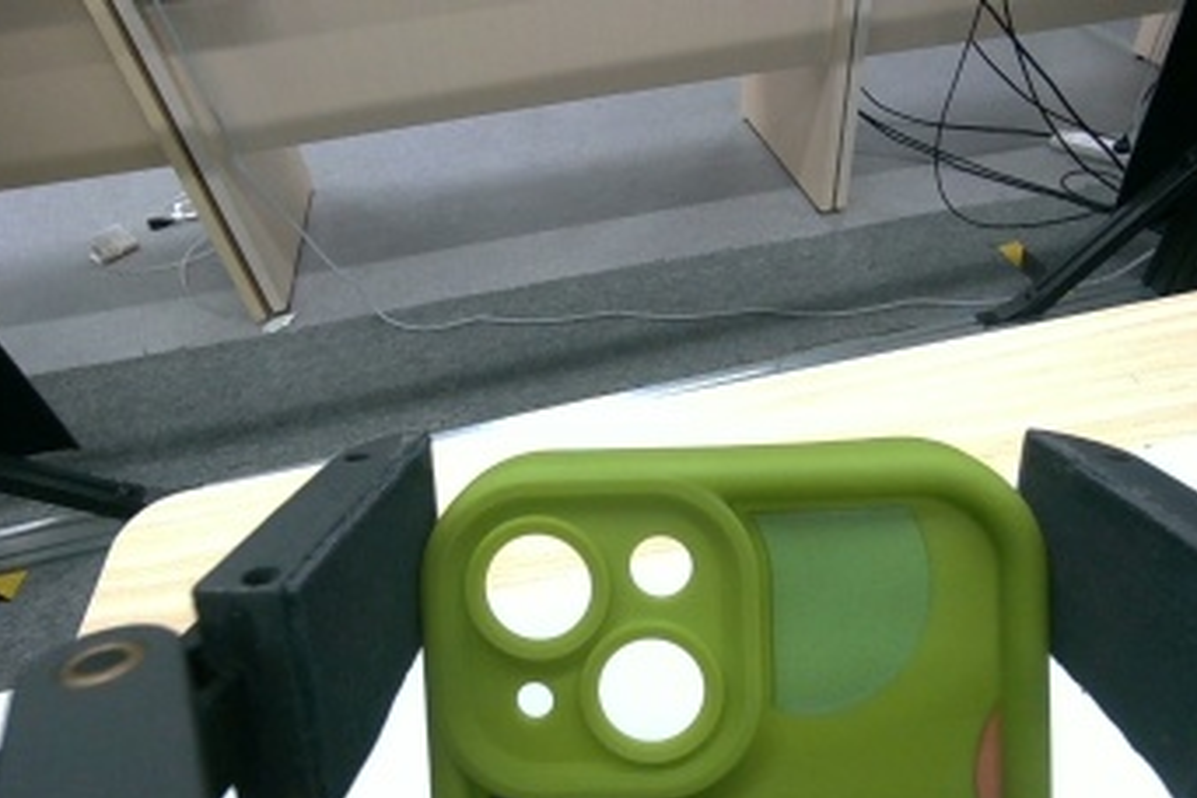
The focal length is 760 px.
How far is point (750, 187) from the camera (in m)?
1.809
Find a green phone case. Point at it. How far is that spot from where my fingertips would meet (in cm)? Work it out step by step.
Where the fingertips would meet: pixel (724, 472), depth ≈ 11.4 cm
Green phone case: pixel (743, 670), depth ≈ 8.4 cm
Ahead = object depth − fingertip depth = 8.4 − 11.4 = -3.0 cm
Right of the fingertips ≈ 0.0 cm
Down from the fingertips ≈ 2.0 cm
Straight-line distance = √(ahead² + right² + down²) = √((-3.0)² + 0.0² + 2.0²) = 3.6 cm
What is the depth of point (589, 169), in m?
1.928
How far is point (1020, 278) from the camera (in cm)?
149.1
